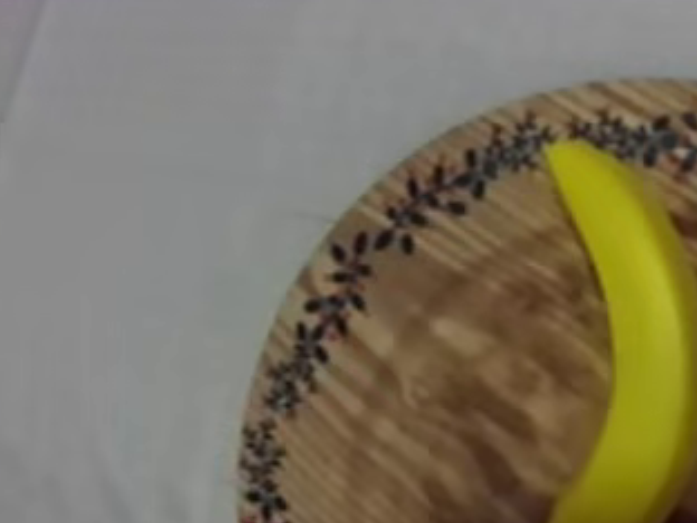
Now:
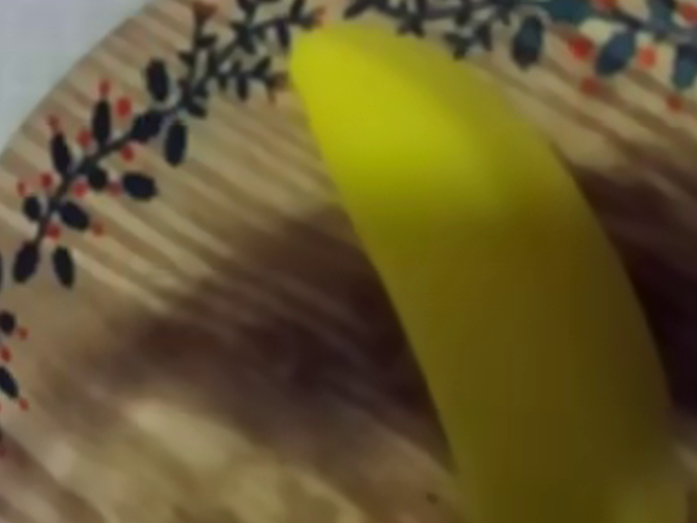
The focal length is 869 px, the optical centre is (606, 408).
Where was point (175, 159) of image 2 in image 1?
[478, 197]
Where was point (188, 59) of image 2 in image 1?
[488, 150]
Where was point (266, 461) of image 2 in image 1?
[504, 350]
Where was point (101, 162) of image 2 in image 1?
[436, 194]
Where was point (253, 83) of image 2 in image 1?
[522, 165]
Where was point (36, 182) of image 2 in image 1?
[396, 200]
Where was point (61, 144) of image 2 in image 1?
[413, 183]
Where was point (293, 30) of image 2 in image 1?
[543, 142]
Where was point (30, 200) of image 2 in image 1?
[391, 209]
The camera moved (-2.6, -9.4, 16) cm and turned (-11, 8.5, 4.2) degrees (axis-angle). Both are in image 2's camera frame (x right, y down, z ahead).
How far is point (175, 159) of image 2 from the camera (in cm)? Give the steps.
Same point in image 1: (478, 197)
Lens distortion: too large to triangulate
Depth: about 14.8 cm
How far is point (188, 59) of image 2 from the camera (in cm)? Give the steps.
Same point in image 1: (488, 150)
Lens distortion: too large to triangulate
Depth: about 14.3 cm
